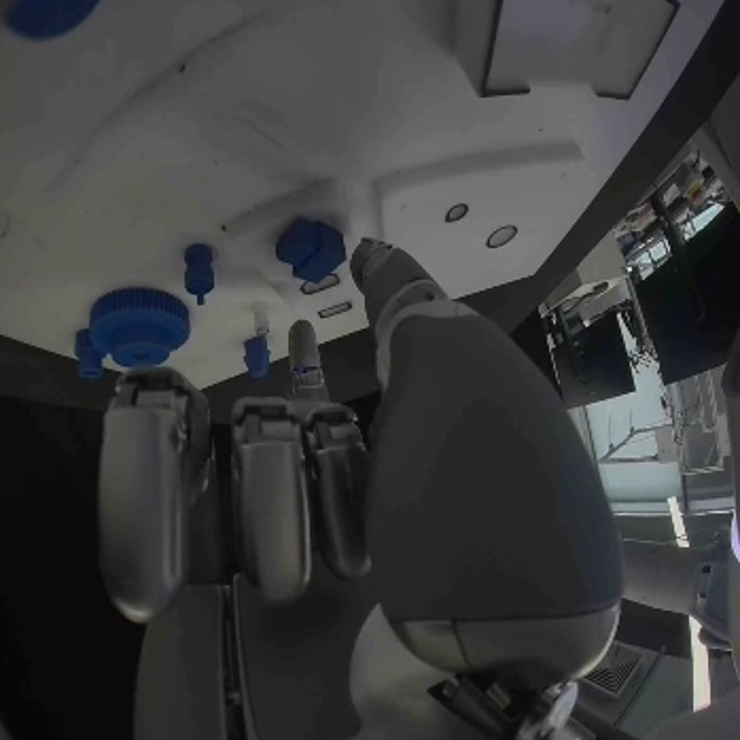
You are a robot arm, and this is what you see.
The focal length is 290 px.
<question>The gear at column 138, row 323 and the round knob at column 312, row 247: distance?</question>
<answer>0.102 m</answer>
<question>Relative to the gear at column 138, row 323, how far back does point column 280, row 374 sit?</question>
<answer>0.210 m</answer>
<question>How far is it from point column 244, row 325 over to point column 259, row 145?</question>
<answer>0.131 m</answer>
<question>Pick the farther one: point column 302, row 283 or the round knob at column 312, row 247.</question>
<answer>point column 302, row 283</answer>
